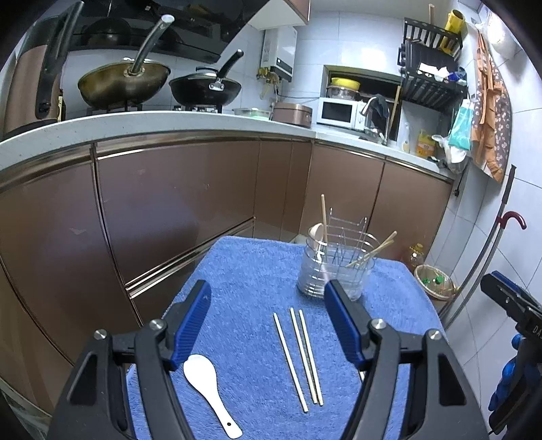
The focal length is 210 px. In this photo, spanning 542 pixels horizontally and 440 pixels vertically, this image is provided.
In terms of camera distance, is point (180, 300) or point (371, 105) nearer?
point (180, 300)

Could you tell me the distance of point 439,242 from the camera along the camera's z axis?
884mm

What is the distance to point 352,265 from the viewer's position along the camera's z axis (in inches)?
14.20

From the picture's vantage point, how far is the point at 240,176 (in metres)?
0.68

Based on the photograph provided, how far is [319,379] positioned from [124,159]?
1.678 ft

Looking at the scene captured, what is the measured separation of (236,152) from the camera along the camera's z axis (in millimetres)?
615

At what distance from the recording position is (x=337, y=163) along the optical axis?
45.23 inches

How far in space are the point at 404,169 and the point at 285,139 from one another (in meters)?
0.69

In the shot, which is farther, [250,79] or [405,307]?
[250,79]

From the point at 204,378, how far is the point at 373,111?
172.2 cm

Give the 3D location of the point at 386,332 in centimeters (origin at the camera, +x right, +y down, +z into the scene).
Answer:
(4.9, 4.4, 6.8)

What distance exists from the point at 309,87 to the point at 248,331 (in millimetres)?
1876

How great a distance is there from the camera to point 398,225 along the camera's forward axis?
3.508 feet

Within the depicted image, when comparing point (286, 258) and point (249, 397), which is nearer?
point (249, 397)

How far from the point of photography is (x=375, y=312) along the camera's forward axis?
375 millimetres

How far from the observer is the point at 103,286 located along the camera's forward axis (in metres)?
0.34

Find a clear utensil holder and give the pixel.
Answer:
(334, 271)

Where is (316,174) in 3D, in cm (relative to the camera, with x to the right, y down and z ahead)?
(29.9, -33.1, 124.4)

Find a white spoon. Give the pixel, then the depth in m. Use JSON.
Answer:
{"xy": [207, 386], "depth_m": 0.208}

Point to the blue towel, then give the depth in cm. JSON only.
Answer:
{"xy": [251, 271], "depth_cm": 47.0}
